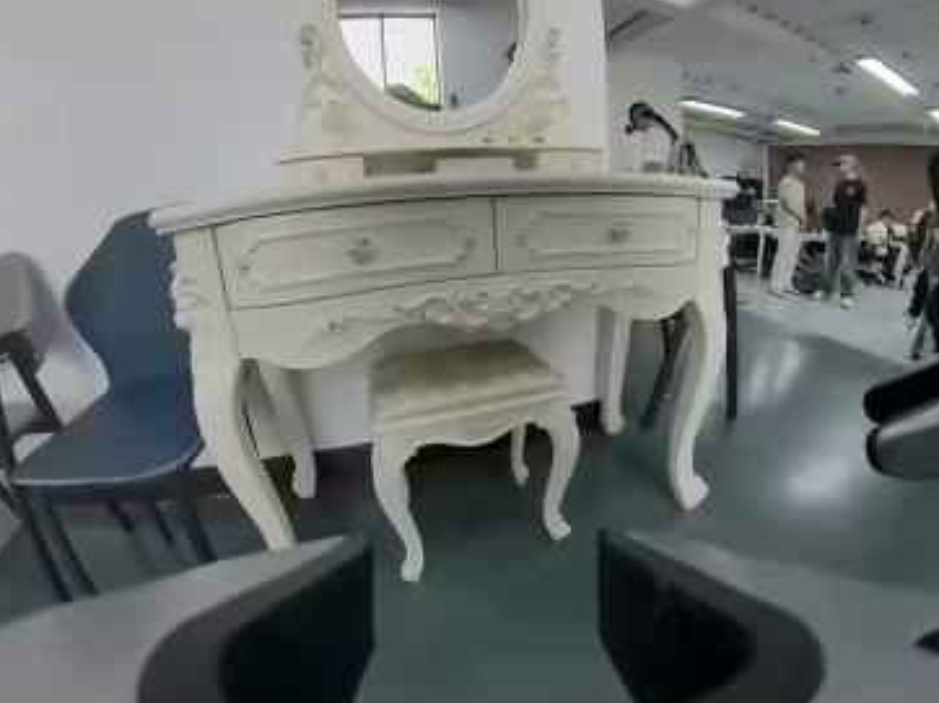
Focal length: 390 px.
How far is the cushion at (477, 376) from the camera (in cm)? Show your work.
Actual size ≈ 29.9 cm
Edge pixels: (373, 394), (544, 366)
Size in pixels = √((544 - 373)² + (394 - 366)²) = 173 px
Distance from the camera = focal length × actual size / size in pixels = 390 × 29.9 / 173 = 67.4 cm
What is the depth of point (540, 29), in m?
0.75
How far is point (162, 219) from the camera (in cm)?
39.0
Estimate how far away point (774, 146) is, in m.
3.94
